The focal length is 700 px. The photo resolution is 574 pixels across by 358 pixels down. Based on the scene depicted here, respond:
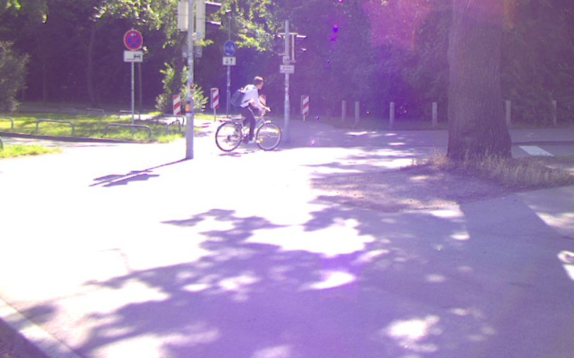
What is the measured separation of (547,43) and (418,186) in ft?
60.8

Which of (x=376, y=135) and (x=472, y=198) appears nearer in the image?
(x=472, y=198)

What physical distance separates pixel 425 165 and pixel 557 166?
2.09 meters

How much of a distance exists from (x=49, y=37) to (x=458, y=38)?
164 ft

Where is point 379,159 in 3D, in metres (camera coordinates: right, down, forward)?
(1.80, -0.36, 13.46)

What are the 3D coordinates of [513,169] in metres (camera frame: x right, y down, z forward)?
(3.33, -0.14, 10.21)

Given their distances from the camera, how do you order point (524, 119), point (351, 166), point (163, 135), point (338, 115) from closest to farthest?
point (351, 166), point (163, 135), point (524, 119), point (338, 115)

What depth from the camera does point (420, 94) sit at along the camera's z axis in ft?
94.9

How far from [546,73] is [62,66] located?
45.9 m

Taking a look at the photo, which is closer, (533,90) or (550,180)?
(550,180)

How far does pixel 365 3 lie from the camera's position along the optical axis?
3168 centimetres

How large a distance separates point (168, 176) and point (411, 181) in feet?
12.1

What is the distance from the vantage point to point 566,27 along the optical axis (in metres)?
24.6

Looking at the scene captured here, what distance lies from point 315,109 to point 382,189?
26.2 metres

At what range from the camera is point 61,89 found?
61.2 meters

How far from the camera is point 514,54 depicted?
26016 mm

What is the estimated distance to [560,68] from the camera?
25551 mm

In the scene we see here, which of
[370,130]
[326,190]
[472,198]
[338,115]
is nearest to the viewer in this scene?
[472,198]

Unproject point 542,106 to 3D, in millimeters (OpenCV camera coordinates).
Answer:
(9264, -2494, 24835)

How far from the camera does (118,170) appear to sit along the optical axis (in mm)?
11796

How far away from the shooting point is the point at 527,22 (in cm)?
2238

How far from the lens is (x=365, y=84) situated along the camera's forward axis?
94.5 feet

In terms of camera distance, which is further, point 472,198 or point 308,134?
point 308,134
